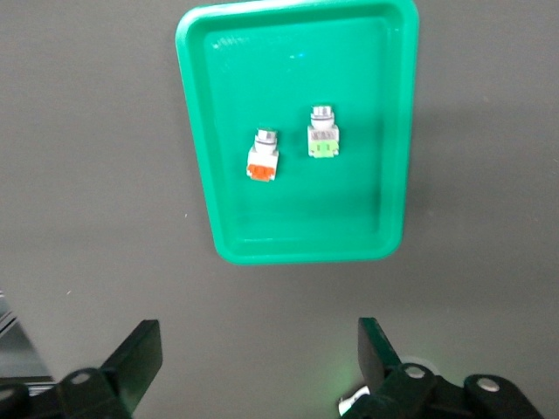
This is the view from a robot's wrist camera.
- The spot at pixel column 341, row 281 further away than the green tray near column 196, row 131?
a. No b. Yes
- b
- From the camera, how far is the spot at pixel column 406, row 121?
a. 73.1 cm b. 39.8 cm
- b
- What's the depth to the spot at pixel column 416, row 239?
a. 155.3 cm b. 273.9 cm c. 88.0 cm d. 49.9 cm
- d
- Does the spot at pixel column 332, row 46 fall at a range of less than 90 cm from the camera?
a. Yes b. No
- a
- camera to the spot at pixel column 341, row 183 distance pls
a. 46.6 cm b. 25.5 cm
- a
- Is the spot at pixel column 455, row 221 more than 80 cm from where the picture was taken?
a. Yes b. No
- b
